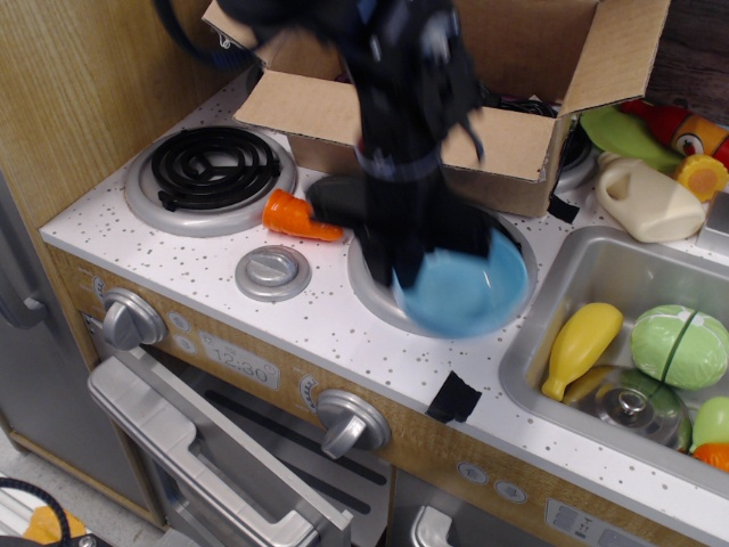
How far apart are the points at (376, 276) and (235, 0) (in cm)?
21.4
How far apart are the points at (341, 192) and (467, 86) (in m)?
0.097
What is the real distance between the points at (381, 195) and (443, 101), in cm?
6.5
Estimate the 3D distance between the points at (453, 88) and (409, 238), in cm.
10.1
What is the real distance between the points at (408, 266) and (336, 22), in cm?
17.4
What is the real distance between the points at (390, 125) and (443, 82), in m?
0.028
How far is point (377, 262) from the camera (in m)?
0.378
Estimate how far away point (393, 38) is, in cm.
23.7
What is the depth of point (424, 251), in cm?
35.7
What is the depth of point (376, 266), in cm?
38.1
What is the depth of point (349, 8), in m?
0.220
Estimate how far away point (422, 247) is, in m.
0.357
